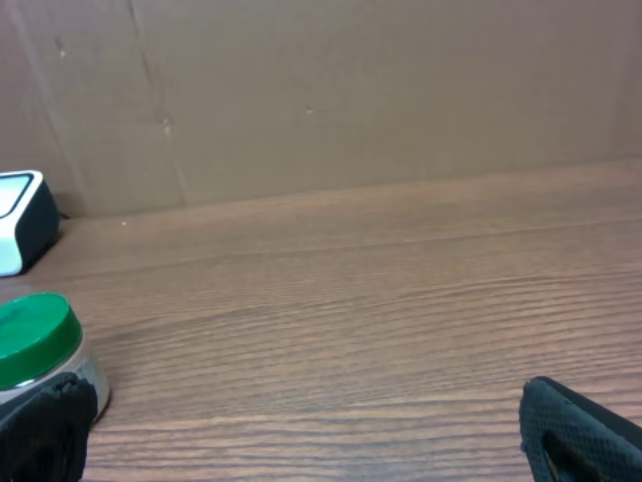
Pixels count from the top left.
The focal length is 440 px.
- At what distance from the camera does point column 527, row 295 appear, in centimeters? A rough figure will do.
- 38 cm
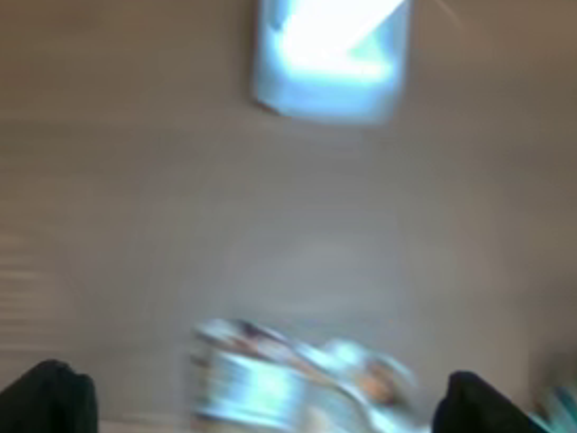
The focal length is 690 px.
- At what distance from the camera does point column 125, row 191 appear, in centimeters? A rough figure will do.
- 50 cm
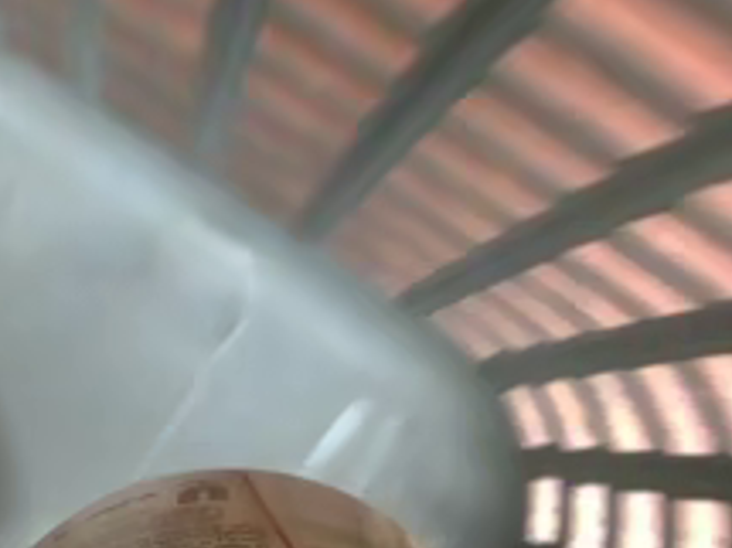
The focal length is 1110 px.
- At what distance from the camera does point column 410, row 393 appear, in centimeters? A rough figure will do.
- 32 cm
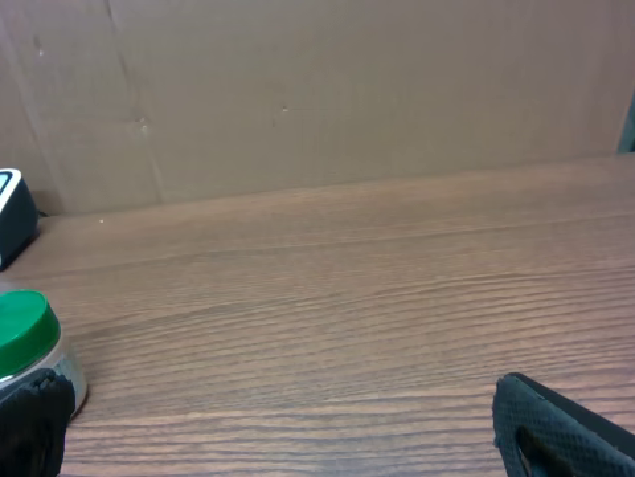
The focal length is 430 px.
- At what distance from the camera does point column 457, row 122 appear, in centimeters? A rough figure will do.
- 60 cm
